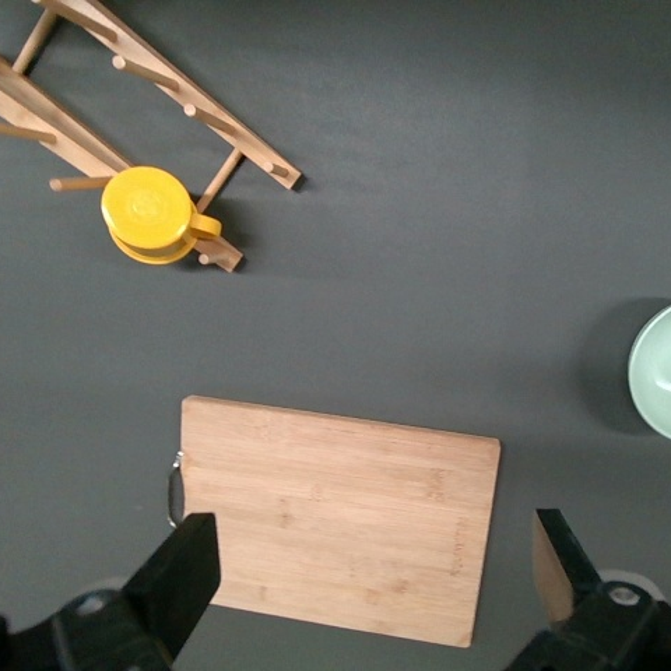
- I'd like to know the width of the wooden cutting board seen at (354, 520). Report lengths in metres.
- 0.328 m
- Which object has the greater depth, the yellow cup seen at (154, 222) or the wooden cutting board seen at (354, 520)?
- the wooden cutting board
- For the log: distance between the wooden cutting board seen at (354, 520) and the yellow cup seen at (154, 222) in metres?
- 0.347 m
